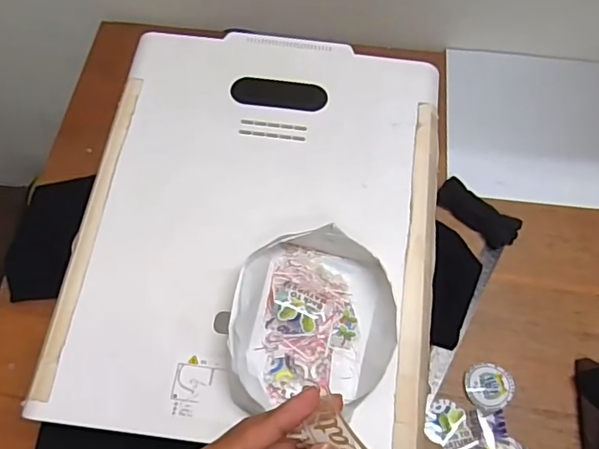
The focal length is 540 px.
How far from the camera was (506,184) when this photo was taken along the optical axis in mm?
1010

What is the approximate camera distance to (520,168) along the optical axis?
99.9 centimetres

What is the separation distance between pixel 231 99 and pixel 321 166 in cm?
15.0

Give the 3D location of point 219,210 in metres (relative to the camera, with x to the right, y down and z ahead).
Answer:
(-0.093, -0.016, 0.632)

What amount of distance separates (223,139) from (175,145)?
0.059 metres

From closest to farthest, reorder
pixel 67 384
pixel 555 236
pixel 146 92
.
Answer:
pixel 67 384 → pixel 146 92 → pixel 555 236

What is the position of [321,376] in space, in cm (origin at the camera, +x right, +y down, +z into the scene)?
(2.2, 15.3, 53.7)

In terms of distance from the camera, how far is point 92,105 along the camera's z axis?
91.3 centimetres

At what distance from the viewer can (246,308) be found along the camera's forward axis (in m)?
0.526

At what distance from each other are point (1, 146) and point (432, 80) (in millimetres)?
1655

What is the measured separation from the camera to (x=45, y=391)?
1.795 ft

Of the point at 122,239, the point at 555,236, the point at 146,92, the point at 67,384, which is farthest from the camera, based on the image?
the point at 555,236

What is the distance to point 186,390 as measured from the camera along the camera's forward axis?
0.540 m

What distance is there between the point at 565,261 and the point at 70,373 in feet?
2.209

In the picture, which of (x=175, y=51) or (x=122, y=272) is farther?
(x=175, y=51)

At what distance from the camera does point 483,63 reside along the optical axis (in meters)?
0.979

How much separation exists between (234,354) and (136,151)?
0.293m

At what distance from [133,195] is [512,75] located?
0.698 meters

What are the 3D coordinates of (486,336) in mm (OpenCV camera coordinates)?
(257, 153, 731)

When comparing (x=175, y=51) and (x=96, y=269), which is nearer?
(x=96, y=269)

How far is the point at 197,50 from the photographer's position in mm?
721

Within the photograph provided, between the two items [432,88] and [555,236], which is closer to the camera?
[432,88]

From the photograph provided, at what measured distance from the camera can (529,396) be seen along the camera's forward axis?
0.701m
